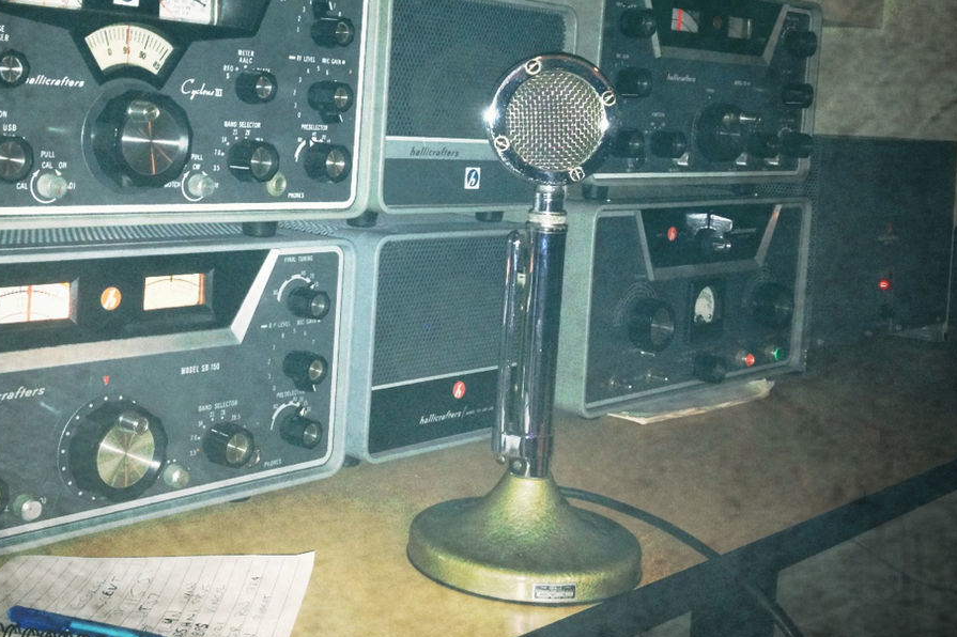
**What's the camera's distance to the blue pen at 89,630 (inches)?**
25.9

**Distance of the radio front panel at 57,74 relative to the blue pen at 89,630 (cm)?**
30.7

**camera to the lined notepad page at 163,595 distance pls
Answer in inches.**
28.0

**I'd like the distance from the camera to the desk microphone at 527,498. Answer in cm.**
77.8

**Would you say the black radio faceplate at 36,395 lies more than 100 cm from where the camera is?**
No

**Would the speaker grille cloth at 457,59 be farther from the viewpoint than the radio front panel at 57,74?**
Yes

